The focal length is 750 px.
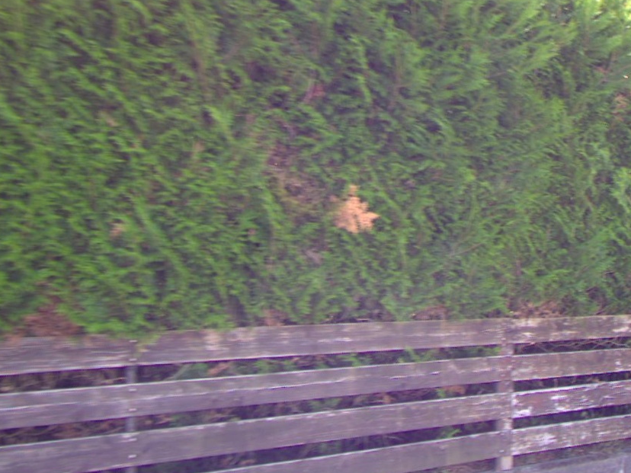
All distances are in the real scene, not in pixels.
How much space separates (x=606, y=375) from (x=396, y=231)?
7.99 feet

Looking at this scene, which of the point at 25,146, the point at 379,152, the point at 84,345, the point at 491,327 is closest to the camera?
the point at 25,146

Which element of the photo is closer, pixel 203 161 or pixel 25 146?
pixel 25 146

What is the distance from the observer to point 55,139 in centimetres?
299

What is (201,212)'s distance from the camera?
10.7 feet

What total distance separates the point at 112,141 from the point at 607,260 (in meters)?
2.95

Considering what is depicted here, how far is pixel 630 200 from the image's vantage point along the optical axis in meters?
4.49

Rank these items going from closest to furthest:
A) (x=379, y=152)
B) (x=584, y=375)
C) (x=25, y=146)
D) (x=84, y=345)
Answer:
(x=25, y=146)
(x=84, y=345)
(x=379, y=152)
(x=584, y=375)

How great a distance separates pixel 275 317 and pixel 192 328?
0.44 m

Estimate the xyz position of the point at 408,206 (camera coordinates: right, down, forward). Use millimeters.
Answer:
(466, -142, 3742)

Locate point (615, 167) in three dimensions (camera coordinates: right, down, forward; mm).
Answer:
(1807, -395, 4439)

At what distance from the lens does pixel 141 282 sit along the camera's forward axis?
319 cm

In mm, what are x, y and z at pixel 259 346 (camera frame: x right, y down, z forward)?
(-258, 493, 3501)

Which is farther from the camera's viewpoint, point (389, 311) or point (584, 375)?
point (584, 375)

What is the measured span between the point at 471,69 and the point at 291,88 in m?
0.93

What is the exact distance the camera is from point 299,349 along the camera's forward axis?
11.9 ft

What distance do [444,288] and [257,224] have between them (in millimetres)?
1135

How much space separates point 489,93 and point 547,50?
0.49 m

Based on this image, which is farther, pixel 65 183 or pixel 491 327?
pixel 491 327

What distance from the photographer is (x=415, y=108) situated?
3.50 metres

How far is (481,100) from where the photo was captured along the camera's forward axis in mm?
3866

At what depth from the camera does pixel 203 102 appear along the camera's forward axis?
323 cm

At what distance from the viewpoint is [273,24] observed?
3.20m
